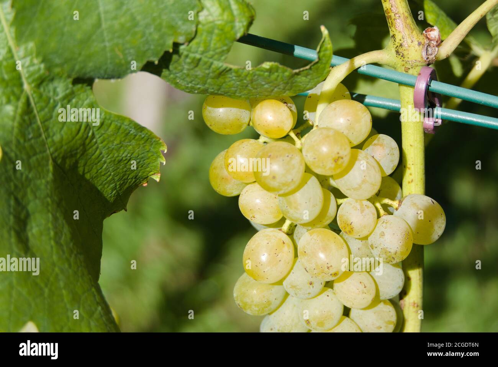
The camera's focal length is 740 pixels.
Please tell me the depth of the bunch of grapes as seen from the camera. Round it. 9 in
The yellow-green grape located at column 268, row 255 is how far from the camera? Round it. 9 in
